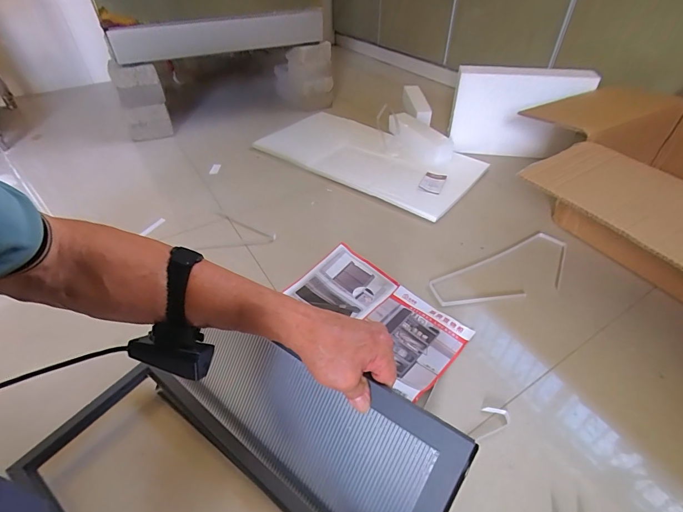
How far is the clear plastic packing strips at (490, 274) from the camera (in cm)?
62.6
